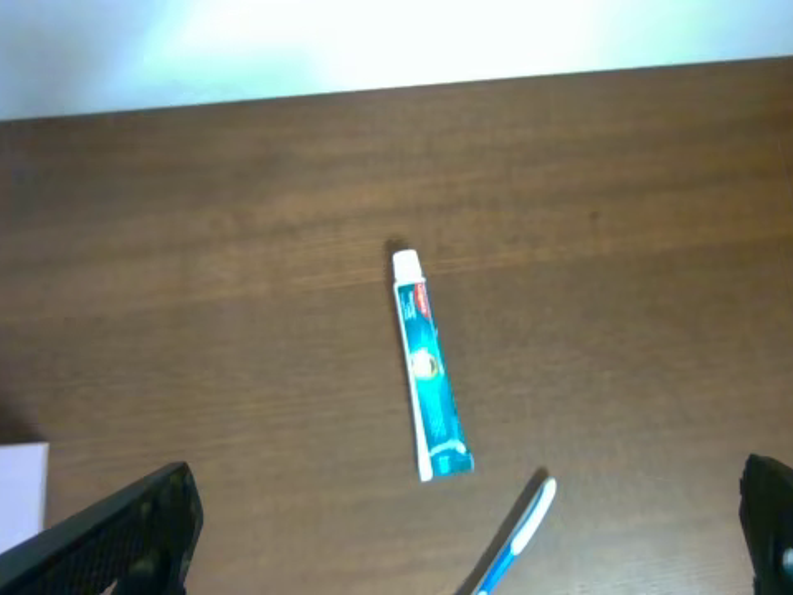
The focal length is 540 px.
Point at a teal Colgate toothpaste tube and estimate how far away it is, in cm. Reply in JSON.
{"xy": [445, 456], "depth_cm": 34.1}
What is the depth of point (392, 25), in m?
0.344
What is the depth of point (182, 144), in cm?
39.2
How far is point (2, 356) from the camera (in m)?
0.348
